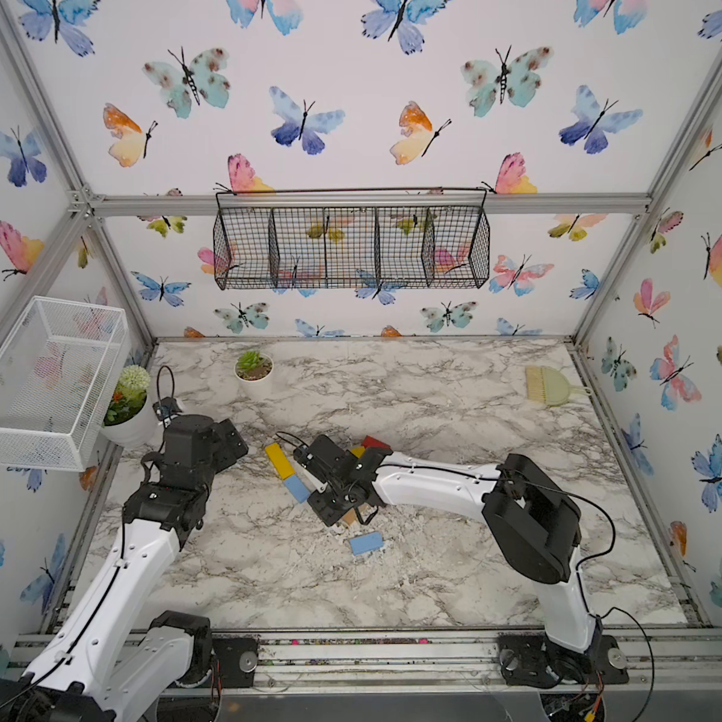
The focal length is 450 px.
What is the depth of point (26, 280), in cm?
78.0
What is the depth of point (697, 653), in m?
0.78
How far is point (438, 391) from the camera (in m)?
1.12
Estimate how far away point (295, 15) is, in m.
0.73
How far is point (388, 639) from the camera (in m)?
0.79
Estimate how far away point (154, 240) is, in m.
1.03
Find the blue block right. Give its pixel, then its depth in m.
(370, 541), 0.880 m
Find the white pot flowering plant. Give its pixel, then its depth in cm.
(130, 416), 95.9 cm
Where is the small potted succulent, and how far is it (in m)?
(253, 369), 1.056 m
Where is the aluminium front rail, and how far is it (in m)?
(719, 659), 0.768 m
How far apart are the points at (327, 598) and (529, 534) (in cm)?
45.9
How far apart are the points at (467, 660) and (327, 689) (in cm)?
24.0
